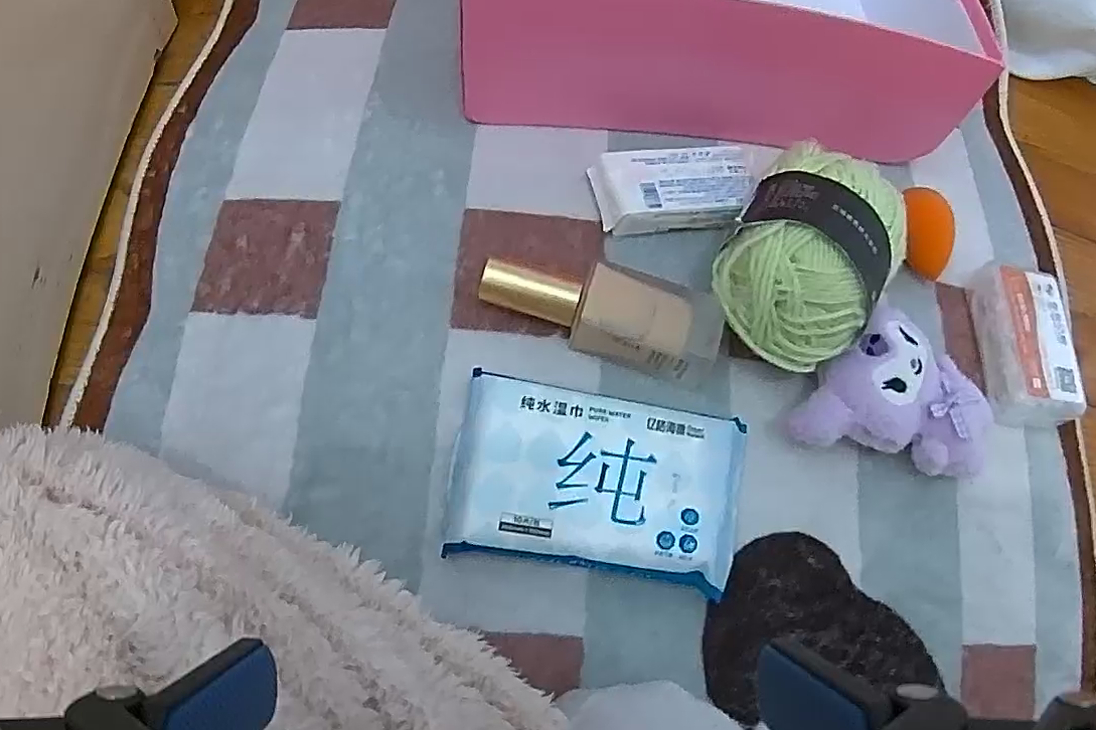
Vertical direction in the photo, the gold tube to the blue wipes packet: down.
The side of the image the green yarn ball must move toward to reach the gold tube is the left.
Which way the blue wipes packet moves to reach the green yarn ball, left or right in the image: right.
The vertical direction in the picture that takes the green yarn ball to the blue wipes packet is down.
